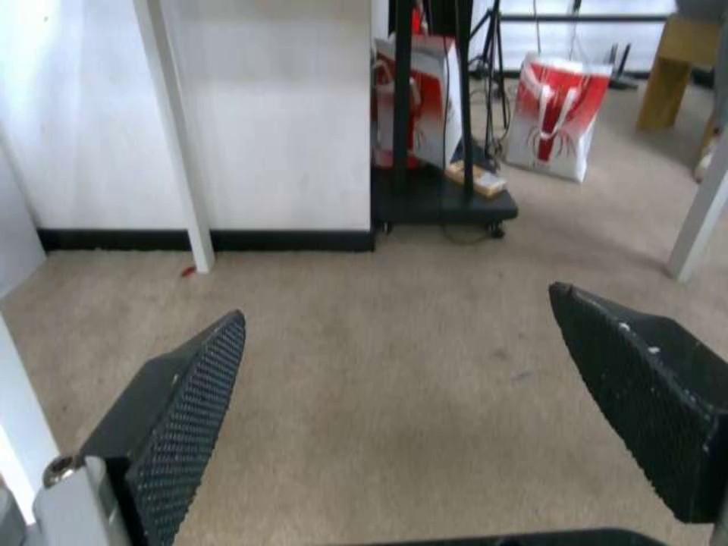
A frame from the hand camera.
| range offset the spot at pixel (568, 36) behind the spot at pixel (638, 191) (m) | 1.241 |
| range offset the spot at pixel (429, 287) behind the spot at pixel (254, 519) (m) | 0.388 |
| range offset the spot at pixel (679, 88) behind the spot at pixel (247, 208) (m) | 0.884 |
| range to the spot at pixel (230, 106) (m) | 0.844 |
